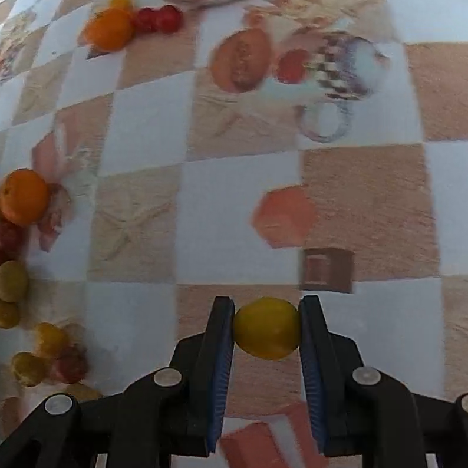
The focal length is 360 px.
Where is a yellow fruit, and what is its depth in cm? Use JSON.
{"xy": [267, 324], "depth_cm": 10.5}
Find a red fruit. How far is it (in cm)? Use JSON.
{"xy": [170, 18], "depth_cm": 21.9}
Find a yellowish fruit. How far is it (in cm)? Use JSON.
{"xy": [6, 316], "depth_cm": 19.2}
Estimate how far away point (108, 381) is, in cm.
17.6
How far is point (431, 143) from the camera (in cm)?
16.5
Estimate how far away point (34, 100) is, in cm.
26.2
